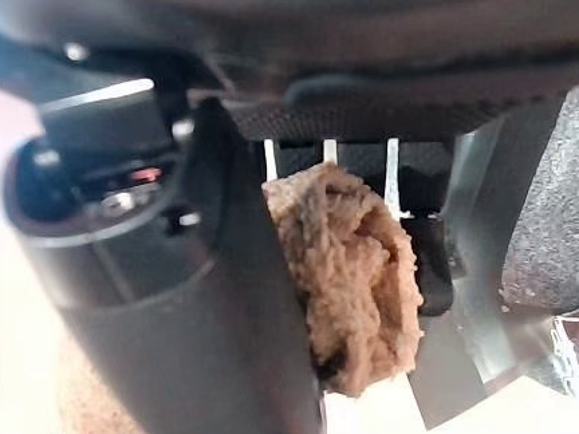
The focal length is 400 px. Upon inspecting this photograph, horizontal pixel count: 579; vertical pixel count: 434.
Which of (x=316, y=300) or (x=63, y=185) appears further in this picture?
(x=316, y=300)

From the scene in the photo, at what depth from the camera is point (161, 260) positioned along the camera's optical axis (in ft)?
0.188

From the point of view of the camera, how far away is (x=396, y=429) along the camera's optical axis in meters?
0.325

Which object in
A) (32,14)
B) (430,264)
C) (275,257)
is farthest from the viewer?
(430,264)

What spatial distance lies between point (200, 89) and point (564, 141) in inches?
25.61

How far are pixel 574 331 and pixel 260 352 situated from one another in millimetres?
664

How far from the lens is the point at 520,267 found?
24.81 inches

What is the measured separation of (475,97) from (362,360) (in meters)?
0.061

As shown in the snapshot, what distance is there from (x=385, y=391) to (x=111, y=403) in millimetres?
280

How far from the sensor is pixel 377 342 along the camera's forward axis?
99 millimetres

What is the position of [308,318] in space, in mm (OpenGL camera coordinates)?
(4, -23, -89)

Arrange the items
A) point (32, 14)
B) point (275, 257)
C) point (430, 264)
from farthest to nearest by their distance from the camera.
point (430, 264)
point (275, 257)
point (32, 14)

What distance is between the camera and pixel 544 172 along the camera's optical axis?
58.9 cm

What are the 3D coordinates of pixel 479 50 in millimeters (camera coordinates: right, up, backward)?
(24, 21, -51)

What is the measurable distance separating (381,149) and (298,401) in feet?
0.254

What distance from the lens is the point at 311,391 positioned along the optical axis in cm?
8.6

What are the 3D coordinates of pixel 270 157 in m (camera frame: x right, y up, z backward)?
(-0.006, 0.019, -0.132)

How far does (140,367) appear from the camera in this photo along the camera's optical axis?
0.210 feet

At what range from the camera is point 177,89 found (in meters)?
0.058

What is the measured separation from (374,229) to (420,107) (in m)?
0.035

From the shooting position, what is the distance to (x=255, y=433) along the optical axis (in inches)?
3.03

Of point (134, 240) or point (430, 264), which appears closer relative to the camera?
point (134, 240)

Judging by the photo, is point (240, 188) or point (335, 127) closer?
point (240, 188)
